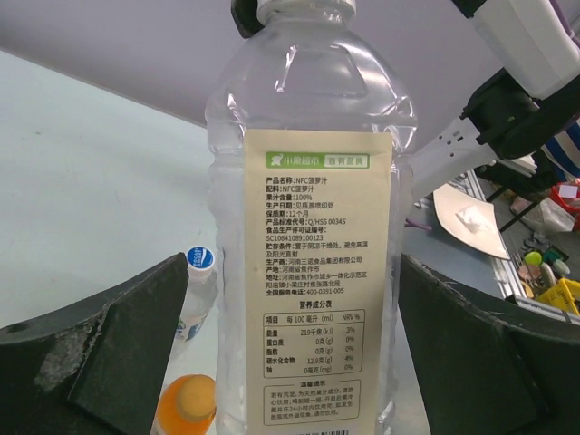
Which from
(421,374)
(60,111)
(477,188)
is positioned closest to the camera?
(421,374)

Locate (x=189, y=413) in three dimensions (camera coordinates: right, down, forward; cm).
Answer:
(-9.8, 18.4, 33.3)

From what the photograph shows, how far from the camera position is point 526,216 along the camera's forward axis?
2.793 meters

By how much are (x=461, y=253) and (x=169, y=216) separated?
0.676 meters

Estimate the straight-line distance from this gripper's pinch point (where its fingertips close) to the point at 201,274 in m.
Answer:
0.204

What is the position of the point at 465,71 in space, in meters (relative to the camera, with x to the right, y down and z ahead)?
(0.344, -0.298, 0.702)

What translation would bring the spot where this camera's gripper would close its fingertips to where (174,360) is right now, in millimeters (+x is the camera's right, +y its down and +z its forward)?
(-153, 165, 311)

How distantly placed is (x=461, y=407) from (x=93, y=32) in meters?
0.837

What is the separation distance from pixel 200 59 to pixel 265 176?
68.4 centimetres

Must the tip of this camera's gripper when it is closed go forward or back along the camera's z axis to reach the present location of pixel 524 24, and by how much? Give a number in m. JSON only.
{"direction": "forward", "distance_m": 0.180}

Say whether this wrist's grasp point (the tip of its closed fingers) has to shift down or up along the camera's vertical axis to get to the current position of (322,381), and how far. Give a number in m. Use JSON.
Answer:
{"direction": "down", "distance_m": 0.043}

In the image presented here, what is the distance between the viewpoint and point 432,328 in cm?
10.9

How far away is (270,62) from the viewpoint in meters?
0.129

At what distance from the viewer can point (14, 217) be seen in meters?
0.485

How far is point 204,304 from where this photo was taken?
36.4 cm

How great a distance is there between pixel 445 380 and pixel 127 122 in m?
0.718

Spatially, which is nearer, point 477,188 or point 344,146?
point 344,146

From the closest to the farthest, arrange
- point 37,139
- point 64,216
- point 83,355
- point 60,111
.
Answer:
1. point 83,355
2. point 64,216
3. point 37,139
4. point 60,111

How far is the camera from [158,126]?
2.312 feet

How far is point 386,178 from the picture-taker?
128 millimetres

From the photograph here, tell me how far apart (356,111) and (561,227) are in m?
3.290

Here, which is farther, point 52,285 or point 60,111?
point 60,111

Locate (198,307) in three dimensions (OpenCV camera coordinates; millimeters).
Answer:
(-97, 89, 361)

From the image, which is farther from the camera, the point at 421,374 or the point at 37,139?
the point at 37,139

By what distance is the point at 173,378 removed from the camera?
1.466ft

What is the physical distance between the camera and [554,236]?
2.808 m

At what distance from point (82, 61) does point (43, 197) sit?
0.360 metres
